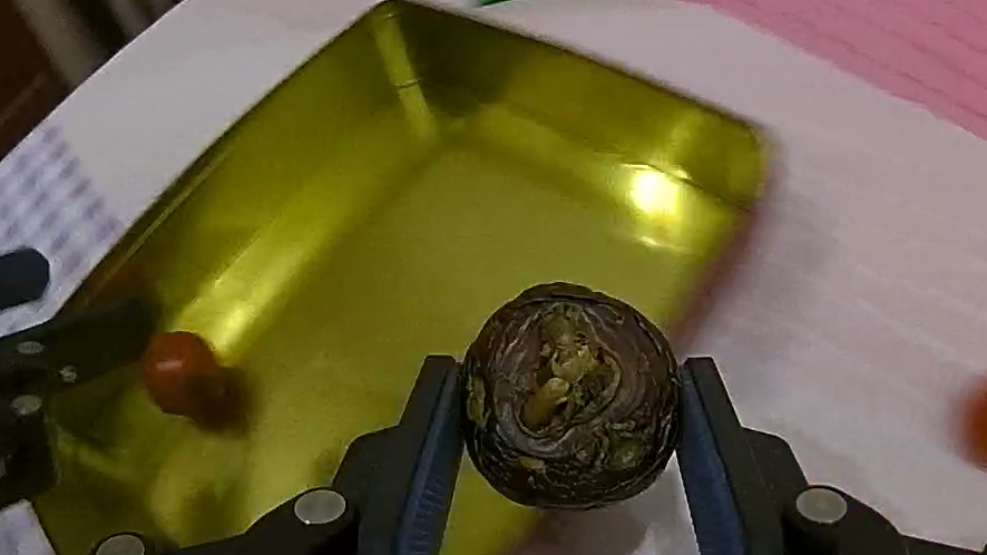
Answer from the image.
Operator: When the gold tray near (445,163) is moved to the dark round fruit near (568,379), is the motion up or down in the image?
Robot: down
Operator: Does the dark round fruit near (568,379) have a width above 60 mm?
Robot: no
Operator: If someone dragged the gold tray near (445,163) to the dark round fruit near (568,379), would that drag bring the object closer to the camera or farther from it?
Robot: closer
